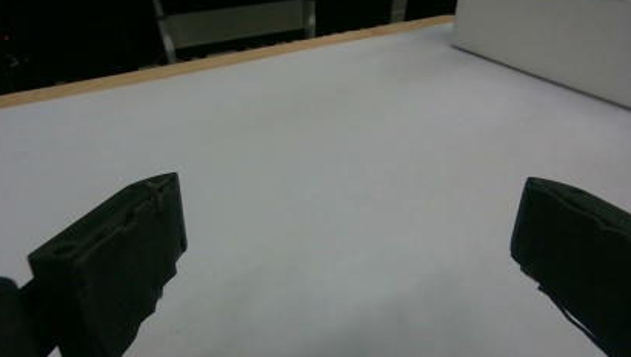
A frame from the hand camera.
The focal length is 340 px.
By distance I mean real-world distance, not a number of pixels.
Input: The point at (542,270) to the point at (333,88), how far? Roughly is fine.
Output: 31cm.
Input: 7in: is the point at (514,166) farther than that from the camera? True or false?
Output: True.
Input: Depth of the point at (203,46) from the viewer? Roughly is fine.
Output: 173cm.
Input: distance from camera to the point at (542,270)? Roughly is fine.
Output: 8cm.
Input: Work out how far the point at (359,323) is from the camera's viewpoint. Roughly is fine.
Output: 16cm.
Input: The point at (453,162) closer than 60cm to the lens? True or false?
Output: True.
